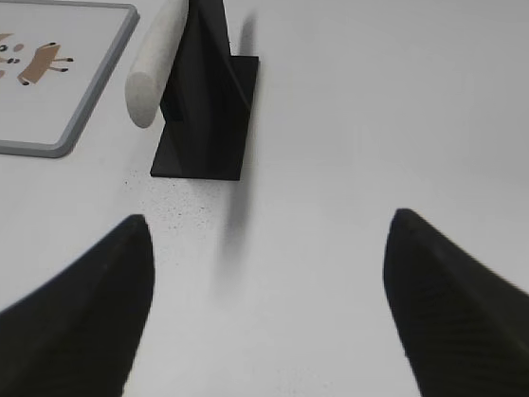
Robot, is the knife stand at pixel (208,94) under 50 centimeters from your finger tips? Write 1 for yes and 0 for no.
1
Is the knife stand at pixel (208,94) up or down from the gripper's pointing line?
down
